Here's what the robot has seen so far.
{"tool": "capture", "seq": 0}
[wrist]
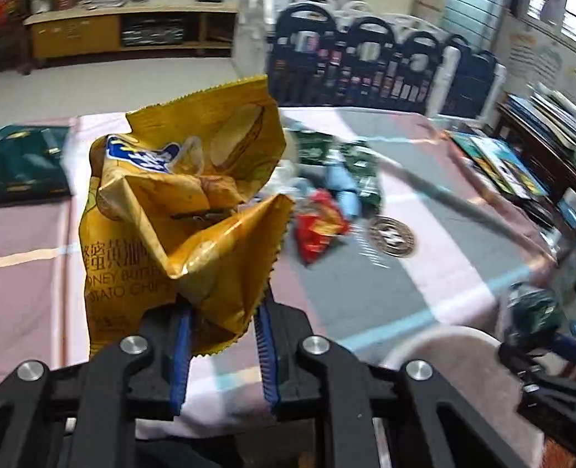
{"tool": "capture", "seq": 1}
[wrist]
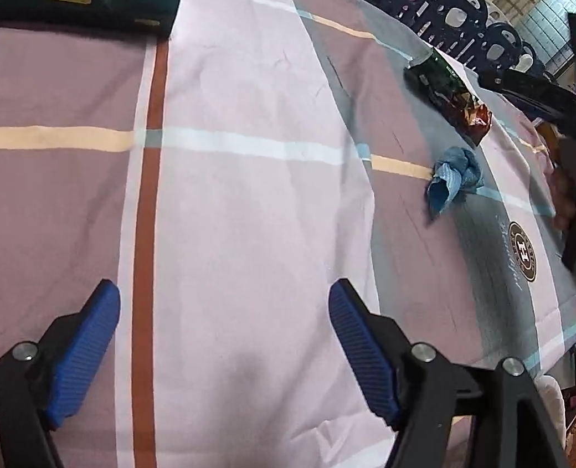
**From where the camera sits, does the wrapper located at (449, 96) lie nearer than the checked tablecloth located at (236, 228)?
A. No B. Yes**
A

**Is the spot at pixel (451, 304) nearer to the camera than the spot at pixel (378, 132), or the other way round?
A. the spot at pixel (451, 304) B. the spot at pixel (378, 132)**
A

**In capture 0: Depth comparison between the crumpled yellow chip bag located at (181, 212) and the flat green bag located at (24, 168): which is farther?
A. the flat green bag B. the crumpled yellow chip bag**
A

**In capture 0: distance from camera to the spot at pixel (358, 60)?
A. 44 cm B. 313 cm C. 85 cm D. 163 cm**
D

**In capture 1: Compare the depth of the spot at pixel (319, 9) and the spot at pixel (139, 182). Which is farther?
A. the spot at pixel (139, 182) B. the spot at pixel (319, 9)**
B

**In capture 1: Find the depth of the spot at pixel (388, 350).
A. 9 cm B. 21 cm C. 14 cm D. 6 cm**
A

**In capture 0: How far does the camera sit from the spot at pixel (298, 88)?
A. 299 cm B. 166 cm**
B

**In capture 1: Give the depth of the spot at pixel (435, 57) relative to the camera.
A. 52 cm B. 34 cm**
B

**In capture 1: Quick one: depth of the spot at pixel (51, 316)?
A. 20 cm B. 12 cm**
B

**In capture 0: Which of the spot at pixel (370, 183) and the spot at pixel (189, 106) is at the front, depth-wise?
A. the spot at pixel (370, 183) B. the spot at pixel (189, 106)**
B

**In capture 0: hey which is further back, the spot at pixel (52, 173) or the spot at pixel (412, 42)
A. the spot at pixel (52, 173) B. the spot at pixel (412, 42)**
B

